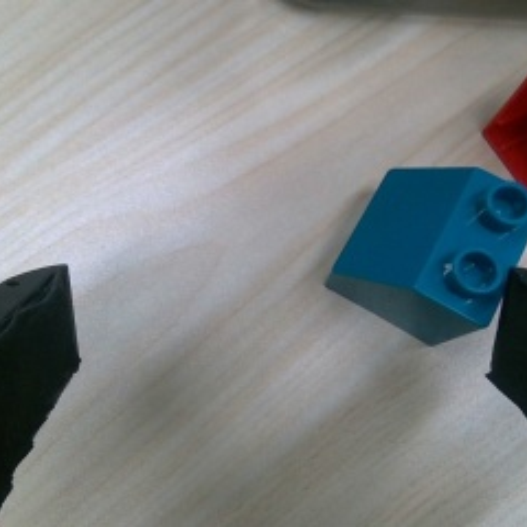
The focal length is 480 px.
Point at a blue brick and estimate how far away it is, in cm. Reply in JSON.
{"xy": [440, 236], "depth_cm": 9.8}
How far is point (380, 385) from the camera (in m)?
0.117
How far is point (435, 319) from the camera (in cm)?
10.2
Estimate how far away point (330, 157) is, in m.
0.135
